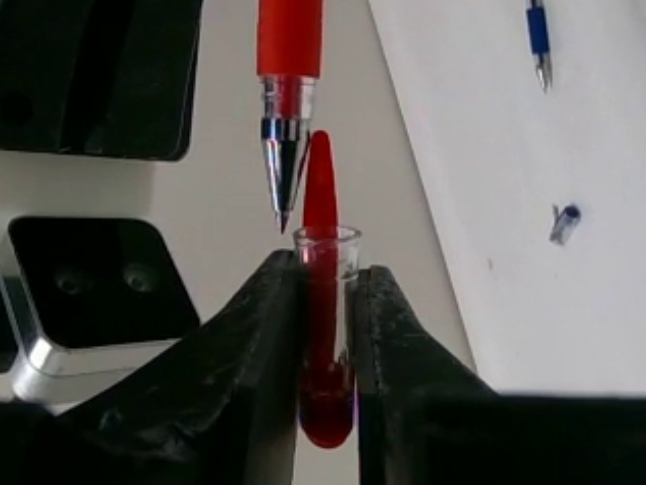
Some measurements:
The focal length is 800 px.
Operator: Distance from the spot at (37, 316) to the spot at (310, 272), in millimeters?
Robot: 80 mm
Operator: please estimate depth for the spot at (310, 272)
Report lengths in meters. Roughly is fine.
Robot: 0.13 m
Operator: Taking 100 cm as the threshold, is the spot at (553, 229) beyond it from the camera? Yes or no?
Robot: no
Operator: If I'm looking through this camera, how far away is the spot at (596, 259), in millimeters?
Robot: 487 mm
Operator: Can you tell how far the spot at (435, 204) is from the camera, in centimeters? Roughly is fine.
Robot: 84 cm
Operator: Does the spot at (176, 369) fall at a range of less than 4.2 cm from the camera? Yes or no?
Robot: no
